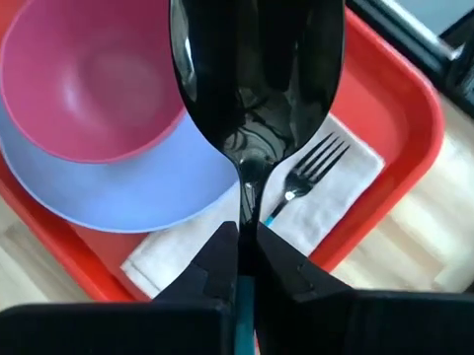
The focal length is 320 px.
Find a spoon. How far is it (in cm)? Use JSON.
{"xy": [258, 47], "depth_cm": 8.5}
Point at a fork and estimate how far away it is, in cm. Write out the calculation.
Pixel: (311, 169)
Endpoints: (291, 169), (311, 189)
Size in the image = sqrt((311 - 291)^2 + (189 - 169)^2) = 28 px
True size: about 2.6 cm
Depth = focal length * true size / size in the image = 320 * 2.6 / 28 = 29.7 cm
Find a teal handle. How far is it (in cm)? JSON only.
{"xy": [245, 297], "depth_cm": 9.0}
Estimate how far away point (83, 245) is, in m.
0.302
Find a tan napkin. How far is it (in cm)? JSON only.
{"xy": [157, 261], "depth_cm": 29.0}
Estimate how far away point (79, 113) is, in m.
0.291
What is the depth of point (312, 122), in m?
0.090
